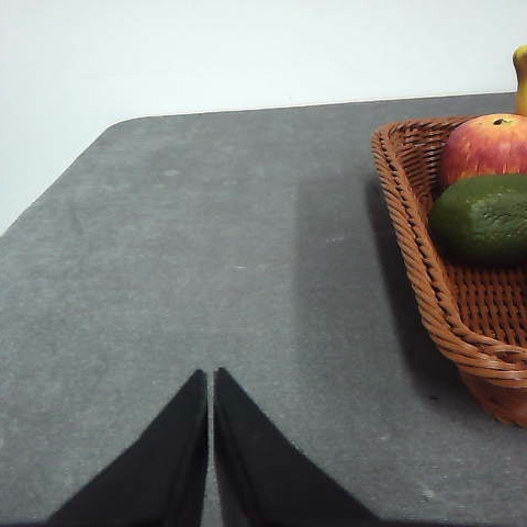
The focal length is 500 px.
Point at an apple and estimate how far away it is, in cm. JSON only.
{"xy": [496, 143], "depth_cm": 33.6}
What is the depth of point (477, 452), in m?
0.227
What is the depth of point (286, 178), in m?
0.504
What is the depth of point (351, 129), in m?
0.607
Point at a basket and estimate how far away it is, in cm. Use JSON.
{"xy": [482, 321], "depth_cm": 28.2}
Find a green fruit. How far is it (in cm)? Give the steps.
Location: (490, 219)
Edge pixels: (491, 175), (491, 262)
Span in the image = 262 - 175 = 87 px
Physical span ≈ 5.5 cm
Distance = focal length · physical span / span in the image = 500 · 5.5 / 87 = 31.6 cm
